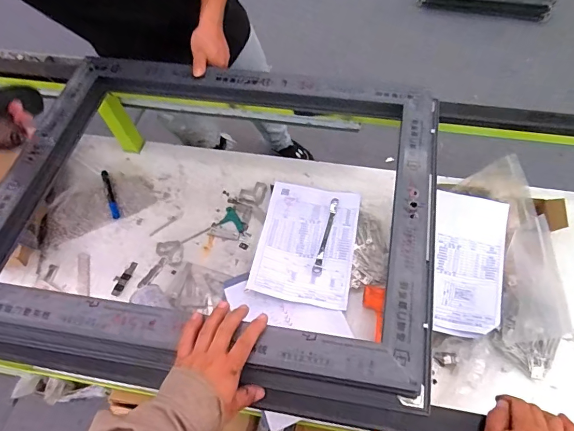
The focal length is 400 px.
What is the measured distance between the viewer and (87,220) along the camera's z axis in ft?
3.264

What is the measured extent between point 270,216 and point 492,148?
3.775ft

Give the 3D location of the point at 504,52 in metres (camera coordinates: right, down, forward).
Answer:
(1.273, -0.952, 2.261)

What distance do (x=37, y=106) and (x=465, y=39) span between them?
2.224 meters

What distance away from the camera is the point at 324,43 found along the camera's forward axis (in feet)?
7.257

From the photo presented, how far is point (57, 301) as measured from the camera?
0.590 m

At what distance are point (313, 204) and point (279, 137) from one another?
772mm

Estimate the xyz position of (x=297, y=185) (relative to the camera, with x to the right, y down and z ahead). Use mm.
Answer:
(27, -71, 969)

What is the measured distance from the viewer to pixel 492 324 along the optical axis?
69.8 centimetres

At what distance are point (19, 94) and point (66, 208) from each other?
421 mm

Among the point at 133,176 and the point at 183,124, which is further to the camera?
the point at 183,124

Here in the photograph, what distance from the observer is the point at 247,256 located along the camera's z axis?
3.022 ft

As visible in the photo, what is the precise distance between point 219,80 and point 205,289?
0.433 metres

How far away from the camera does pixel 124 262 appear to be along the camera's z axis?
94.1 cm

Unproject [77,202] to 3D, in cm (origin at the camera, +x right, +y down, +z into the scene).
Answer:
(-50.0, -3.1, 100.8)

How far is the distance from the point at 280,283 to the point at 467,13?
2.058m

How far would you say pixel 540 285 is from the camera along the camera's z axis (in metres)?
0.682

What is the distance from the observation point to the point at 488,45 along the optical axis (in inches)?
87.40

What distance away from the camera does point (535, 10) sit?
2113mm

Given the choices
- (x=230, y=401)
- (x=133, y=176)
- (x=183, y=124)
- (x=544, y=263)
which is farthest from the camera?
(x=183, y=124)

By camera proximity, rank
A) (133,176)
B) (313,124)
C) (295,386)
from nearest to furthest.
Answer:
(295,386) → (313,124) → (133,176)

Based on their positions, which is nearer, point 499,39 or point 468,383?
point 468,383
